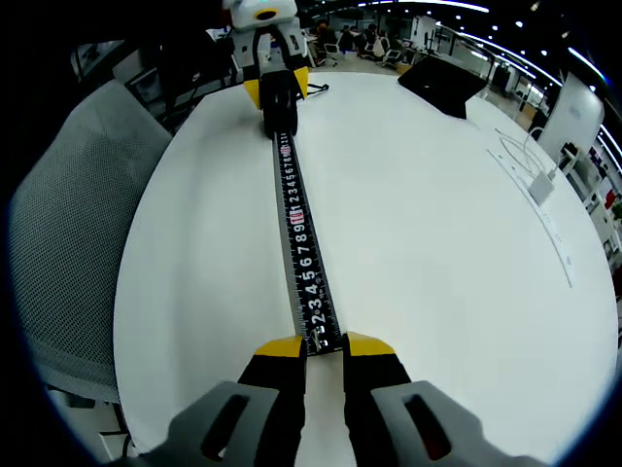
Q: Depth reading at the case at (279, 97)?
[a] 8.0 in
[b] 2.5 in
[c] 4.4 in
[d] 14.3 in
A: [a]
Q: checking depth order, the blade at (296, 224) or pixel (453, 129) nearer the camera?
[a] the blade at (296, 224)
[b] pixel (453, 129)
A: [a]
Q: I'd like the distance from the camera to pixel (358, 90).
[a] 9.4 in
[b] 22.5 in
[c] 14.5 in
A: [c]
Q: Judging from the image, how far is the blade at (296, 224) from the case at (279, 97)?
[a] 4.0 in
[b] 2.5 in
[c] 1.5 in
[d] 6.5 in
A: [d]
Q: Tell me the distance from the viewpoint to pixel (155, 210).
[a] 4.0 in
[b] 14.3 in
[c] 2.1 in
[d] 7.5 in
A: [d]
Q: Tell me the distance between the camera and pixel (251, 296).
[a] 3.3 in
[b] 5.7 in
[c] 1.9 in
A: [b]
